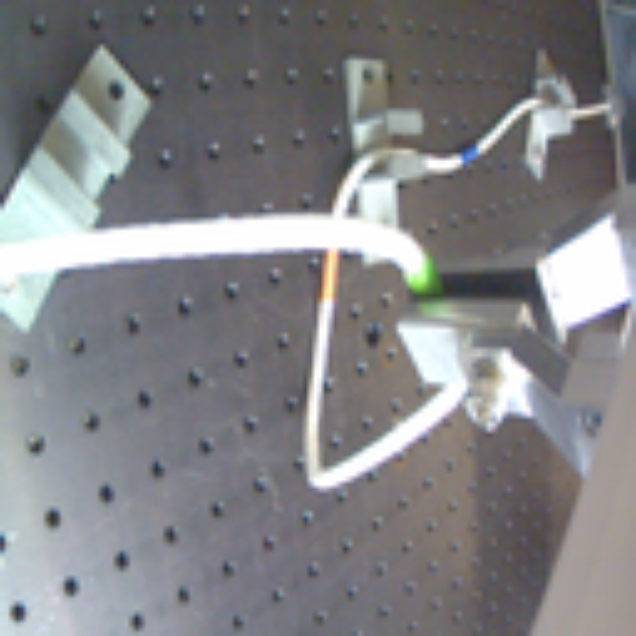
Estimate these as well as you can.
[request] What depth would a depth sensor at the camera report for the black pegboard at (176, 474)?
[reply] 8.8 inches
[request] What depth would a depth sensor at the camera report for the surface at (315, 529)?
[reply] 10.7 inches
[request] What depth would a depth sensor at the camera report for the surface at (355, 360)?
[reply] 11.3 inches
